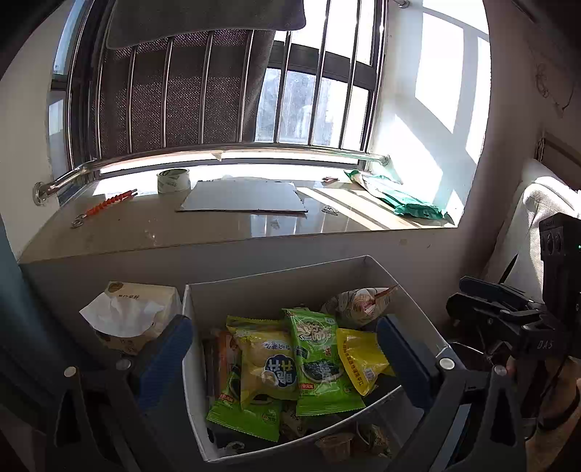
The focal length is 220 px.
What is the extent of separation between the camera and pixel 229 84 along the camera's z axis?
0.541 m

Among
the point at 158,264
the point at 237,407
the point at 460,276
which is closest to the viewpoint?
the point at 237,407

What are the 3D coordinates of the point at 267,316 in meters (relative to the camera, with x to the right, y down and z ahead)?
(-0.029, 0.100, 0.336)

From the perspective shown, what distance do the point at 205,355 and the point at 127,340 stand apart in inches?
4.72

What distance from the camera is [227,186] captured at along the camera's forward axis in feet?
1.849

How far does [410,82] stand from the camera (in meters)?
0.580

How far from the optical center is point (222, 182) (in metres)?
0.588

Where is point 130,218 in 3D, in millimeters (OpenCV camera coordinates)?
(-331, -71, 387)

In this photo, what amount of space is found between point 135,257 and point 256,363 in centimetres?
25.7

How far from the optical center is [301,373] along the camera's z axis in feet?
0.663

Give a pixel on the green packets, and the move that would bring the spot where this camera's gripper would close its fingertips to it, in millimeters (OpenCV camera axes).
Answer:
(316, 356), offset (34, 81, 95)

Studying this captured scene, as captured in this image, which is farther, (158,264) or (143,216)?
(143,216)

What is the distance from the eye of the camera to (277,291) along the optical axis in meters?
0.313

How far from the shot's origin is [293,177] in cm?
70.8

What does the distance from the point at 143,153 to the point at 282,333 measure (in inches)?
27.33

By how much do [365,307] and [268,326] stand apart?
4.76 inches

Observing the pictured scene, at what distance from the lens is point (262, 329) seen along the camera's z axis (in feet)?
0.843

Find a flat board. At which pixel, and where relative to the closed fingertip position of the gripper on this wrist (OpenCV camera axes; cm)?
(243,196), offset (-9.8, -16.4, 37.7)

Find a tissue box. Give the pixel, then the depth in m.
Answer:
(134, 316), 0.239 m

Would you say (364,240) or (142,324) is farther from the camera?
(364,240)
